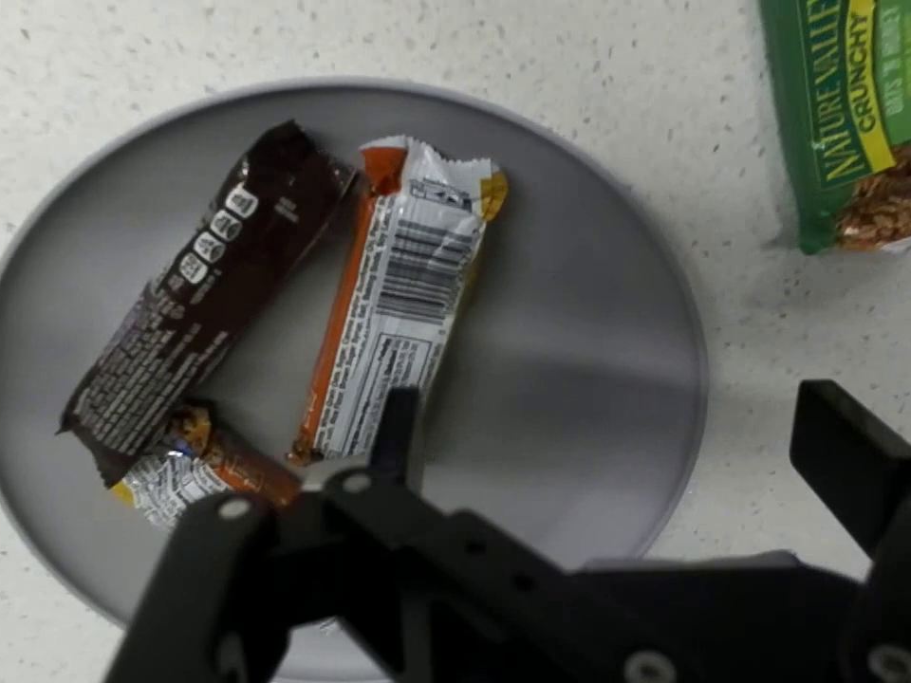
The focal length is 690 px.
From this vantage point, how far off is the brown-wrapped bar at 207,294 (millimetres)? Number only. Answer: 209
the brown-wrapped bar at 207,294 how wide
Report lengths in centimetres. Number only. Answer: 2.9
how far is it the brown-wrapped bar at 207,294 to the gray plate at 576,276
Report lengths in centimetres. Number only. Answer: 12.4
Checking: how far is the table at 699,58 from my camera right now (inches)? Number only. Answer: 8.9
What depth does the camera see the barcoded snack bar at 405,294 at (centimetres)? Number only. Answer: 22.0
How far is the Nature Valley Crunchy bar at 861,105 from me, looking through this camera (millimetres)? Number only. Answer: 216
